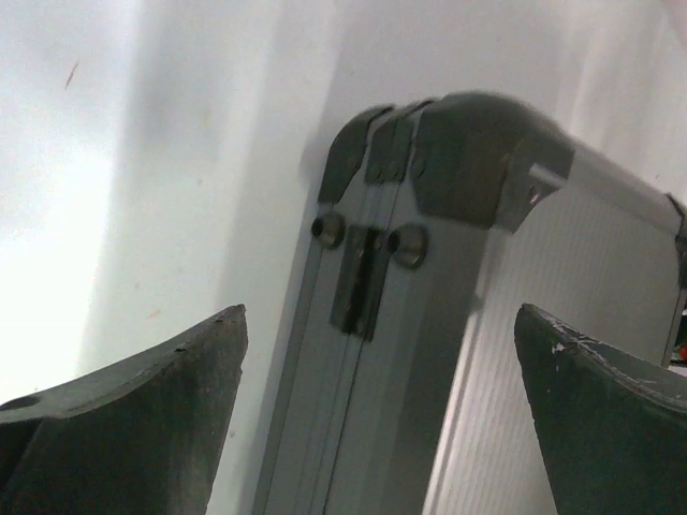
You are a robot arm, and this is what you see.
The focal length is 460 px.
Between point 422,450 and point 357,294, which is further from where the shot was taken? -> point 357,294
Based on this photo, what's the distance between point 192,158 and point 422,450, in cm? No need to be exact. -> 14cm
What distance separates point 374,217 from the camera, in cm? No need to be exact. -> 18cm
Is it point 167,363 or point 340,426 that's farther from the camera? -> point 340,426
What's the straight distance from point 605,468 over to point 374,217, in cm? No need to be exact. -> 12cm
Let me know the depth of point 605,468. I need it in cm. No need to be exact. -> 8cm
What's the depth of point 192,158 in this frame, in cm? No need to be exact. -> 19cm
